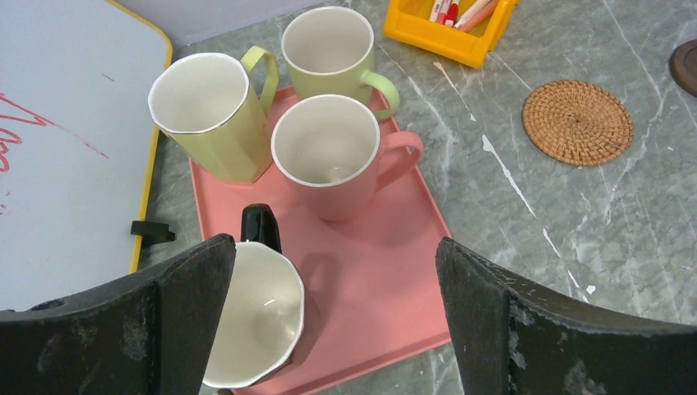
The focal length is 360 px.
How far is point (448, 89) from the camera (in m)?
0.404
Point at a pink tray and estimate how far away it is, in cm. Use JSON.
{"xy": [364, 258], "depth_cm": 33.0}
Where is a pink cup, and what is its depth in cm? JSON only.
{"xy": [330, 147], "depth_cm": 32.5}
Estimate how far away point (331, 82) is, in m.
0.301
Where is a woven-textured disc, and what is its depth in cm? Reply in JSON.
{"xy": [577, 121], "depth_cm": 36.9}
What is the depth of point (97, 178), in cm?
32.2
